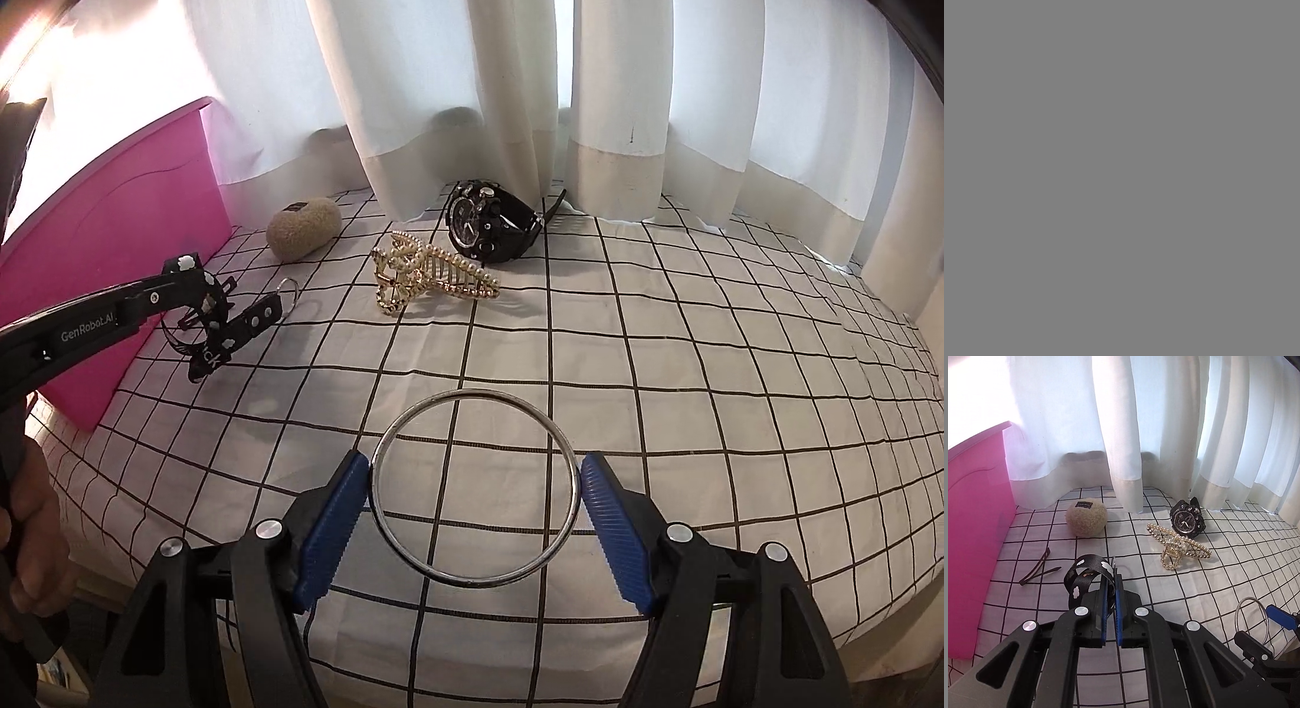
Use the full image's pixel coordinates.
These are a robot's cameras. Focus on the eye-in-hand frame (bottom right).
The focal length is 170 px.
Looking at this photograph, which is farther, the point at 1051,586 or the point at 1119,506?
the point at 1119,506

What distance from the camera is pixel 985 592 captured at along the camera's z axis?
158 mm

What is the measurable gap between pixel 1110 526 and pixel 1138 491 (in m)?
0.08

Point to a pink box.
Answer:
(948,551)

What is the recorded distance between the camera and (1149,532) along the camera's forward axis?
270 mm

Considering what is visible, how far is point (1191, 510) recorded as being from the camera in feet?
0.81

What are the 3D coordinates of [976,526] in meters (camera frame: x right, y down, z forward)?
(-0.183, -0.009, 0.148)

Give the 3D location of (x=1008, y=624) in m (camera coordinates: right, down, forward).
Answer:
(-0.138, 0.112, 0.142)

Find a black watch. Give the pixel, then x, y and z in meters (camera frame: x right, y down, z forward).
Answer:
(1186,520), at (0.104, -0.020, 0.262)

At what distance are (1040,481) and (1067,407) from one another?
0.525ft

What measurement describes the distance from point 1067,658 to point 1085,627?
0.078 feet

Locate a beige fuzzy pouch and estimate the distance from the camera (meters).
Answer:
(1086, 521), 0.234 meters

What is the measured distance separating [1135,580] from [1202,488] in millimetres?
254

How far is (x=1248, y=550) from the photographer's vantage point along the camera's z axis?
26.9cm

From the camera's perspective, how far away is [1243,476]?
0.33 m

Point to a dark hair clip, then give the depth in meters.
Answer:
(1024, 581), 0.185 meters

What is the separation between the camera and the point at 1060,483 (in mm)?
323

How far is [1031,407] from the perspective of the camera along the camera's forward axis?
0.18 metres

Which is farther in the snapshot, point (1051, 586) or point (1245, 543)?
point (1245, 543)

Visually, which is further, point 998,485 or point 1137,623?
point 998,485

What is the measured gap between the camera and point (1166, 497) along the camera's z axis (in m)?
0.36
